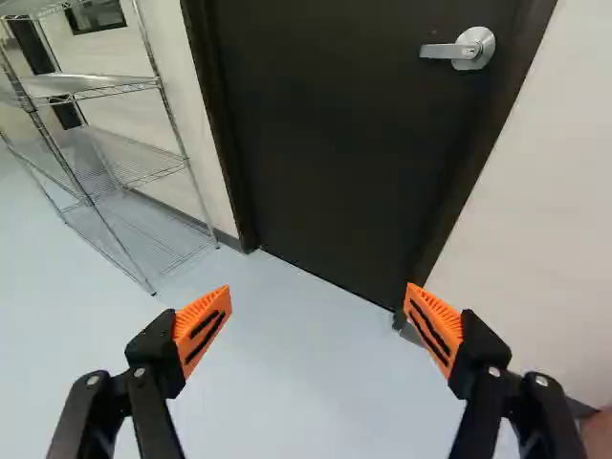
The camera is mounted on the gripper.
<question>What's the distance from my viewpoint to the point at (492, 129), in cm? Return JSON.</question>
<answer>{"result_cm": 46.7}</answer>
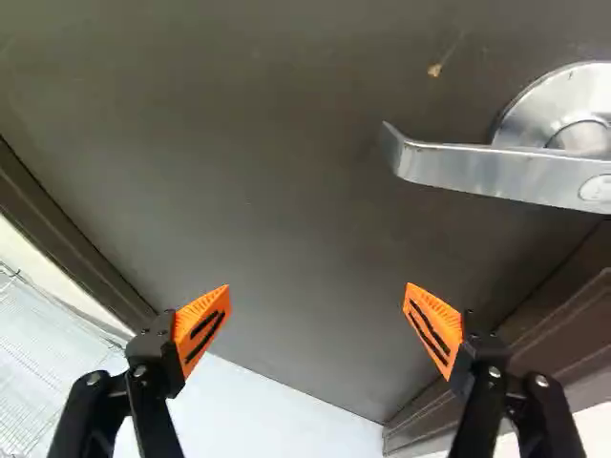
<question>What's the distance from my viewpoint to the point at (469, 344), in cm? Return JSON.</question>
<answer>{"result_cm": 11.2}</answer>
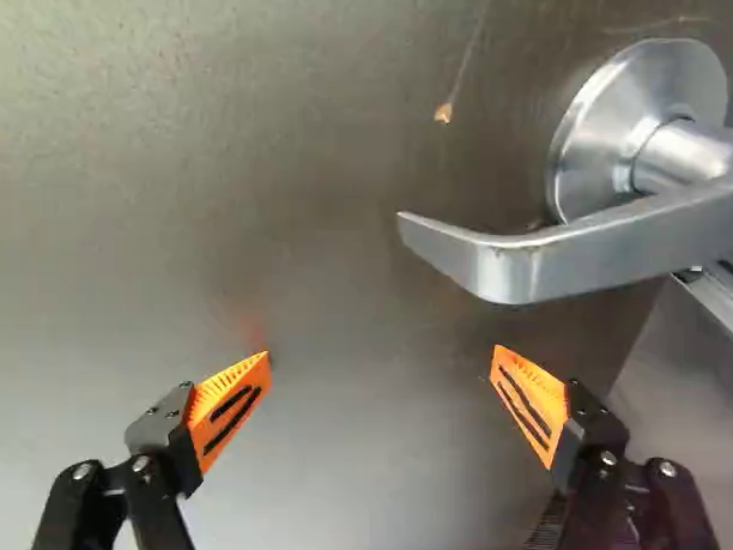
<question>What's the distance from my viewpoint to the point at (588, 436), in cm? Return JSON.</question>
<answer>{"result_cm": 10.3}</answer>
